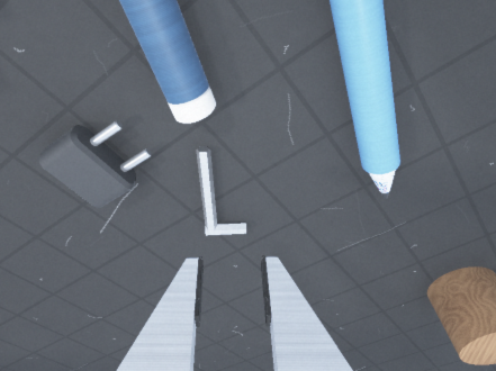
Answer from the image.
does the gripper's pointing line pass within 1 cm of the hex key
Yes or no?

no

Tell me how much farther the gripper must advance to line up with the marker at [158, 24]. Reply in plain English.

Estimated 4.6 cm.

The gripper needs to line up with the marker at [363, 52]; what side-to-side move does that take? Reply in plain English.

Maybe 4.9 cm to the right.

